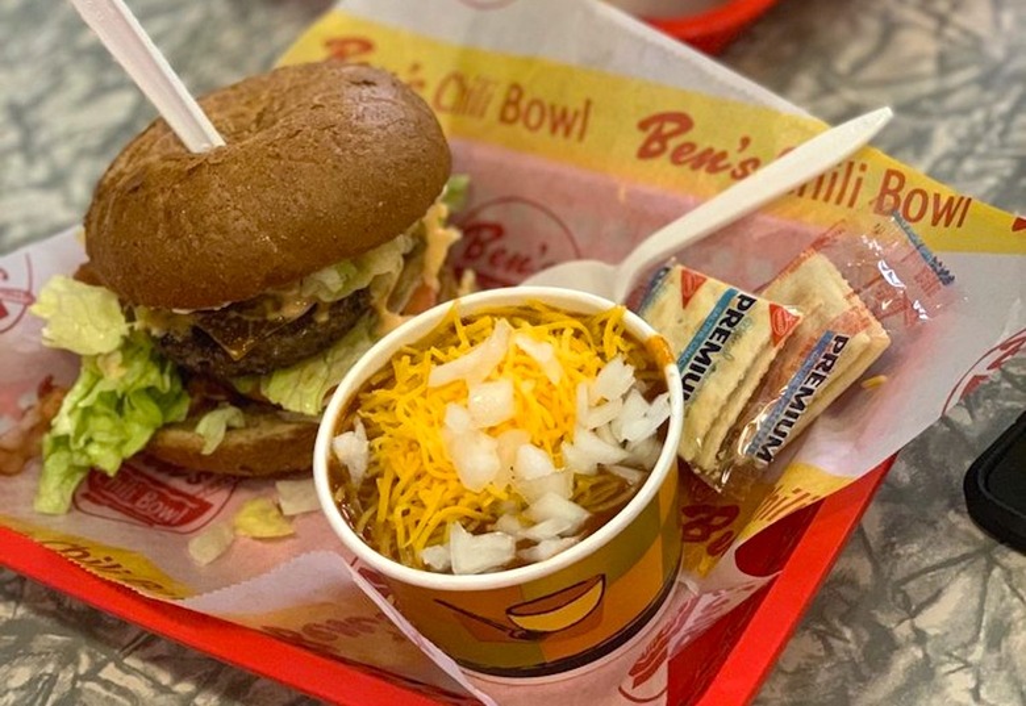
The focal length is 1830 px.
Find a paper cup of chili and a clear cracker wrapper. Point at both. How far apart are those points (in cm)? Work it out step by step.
Paper cup of chili: pixel (512, 476), depth: about 46.3 cm
Clear cracker wrapper: pixel (788, 341), depth: about 50.5 cm
Difference across the image: about 8.4 cm
Depth difference = 50.5 - 46.3 = 4.2 cm
Total distance = sqrt(difference across the image^2 + depth difference^2) = sqrt(8.4^2 + 4.2^2) = 9.4 cm
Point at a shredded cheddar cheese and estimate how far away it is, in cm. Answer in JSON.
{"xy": [420, 416], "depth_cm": 47.5}
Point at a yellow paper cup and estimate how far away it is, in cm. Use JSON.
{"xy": [553, 587], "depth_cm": 46.1}
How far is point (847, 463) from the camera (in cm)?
48.6
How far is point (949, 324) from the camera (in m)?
0.494
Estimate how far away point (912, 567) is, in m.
0.502
